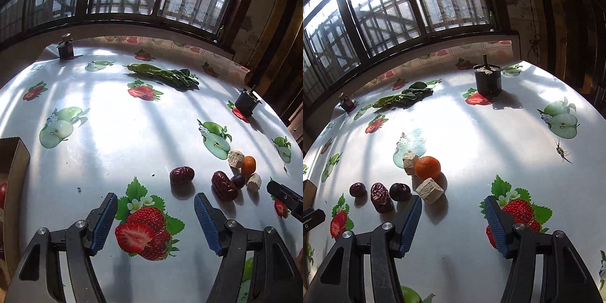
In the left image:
Question: What is the Euclidean distance between pixel 96,130 and the dark jar at pixel 65,49?
(1) 20.9 centimeters
(2) 42.4 centimeters
Answer: 2

Question: Looking from the camera, how much further away is pixel 111,38 than the dark plum at pixel 238,181?
(1) 2.5 centimeters
(2) 24.1 centimeters
(3) 11.3 centimeters
(4) 5.3 centimeters
Answer: 2

Question: please estimate depth for the dark jar at pixel 65,49
(1) 159.4 centimeters
(2) 33.8 centimeters
(3) 15.6 centimeters
(4) 73.4 centimeters
Answer: 2

Question: i need the depth for pixel 202,85
(1) 100.8 centimeters
(2) 61.0 centimeters
(3) 22.4 centimeters
(4) 37.0 centimeters
Answer: 4

Question: how far away is pixel 257,122 from the camera in this shot
(1) 59.4 centimeters
(2) 33.0 centimeters
Answer: 2

Question: is pixel 90,128 further away than 10 centimeters from cam
(1) Yes
(2) No
Answer: 1

